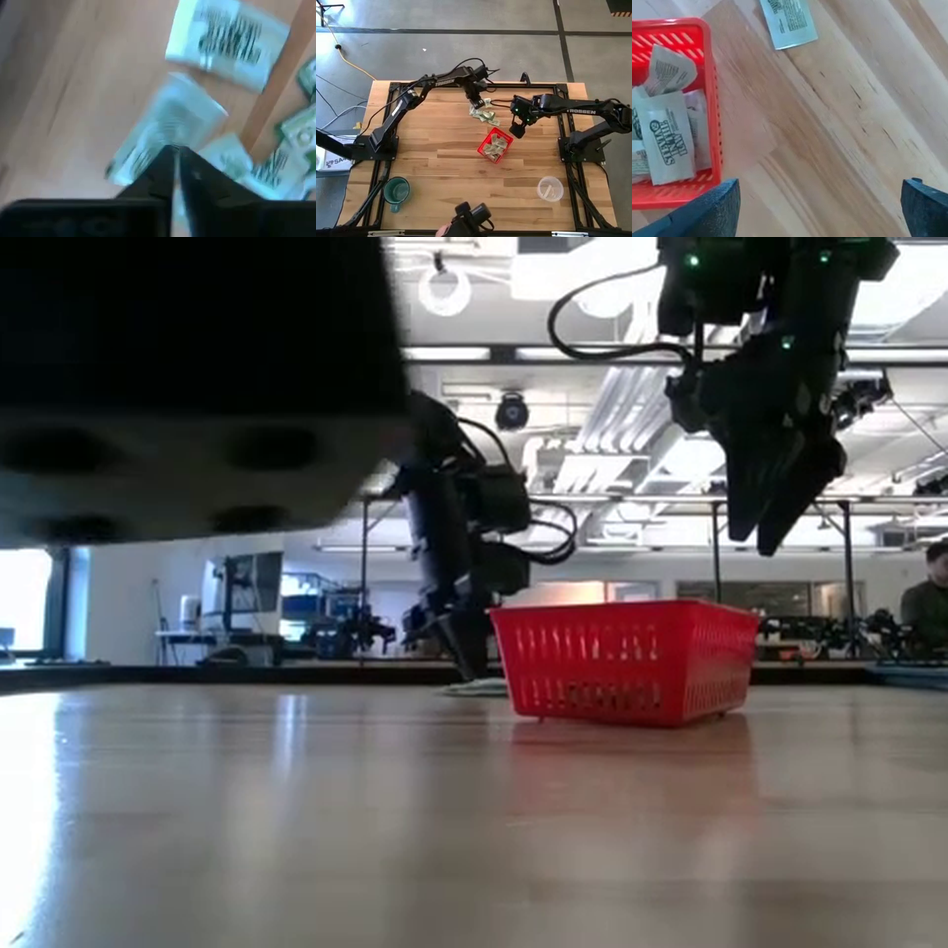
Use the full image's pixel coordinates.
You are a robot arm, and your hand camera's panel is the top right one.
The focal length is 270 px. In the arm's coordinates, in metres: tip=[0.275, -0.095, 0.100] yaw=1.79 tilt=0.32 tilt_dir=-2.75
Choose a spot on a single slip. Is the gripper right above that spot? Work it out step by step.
Single slip: pixel (787, 16)
Where the gripper would land: (818, 160)
Error right in the picture ≈ -0.025 m
Error up in the picture ≈ 0.114 m
Picture right, in the arm's axes = (cos(yaw), sin(yaw)) = (cos(1.79), sin(1.79)) = (-0.217, 0.976)
Picture up, in the arm's axes = (-sin(yaw), cos(yaw)) = (-0.976, -0.217)
Move = error right * picture right + error up * picture up = -0.025 * (-0.217, 0.976) + 0.114 * (-0.976, -0.217) = (-0.106, -0.049) m
New position = tip + move = (0.275, -0.095) + (-0.106, -0.049) = (0.169, -0.144) m
Length of the move = sqrt((-0.106)^2 + (-0.049)^2) = 0.117 m
Lined up (within 0.02 m)? 0.117 >= 0.02, so no
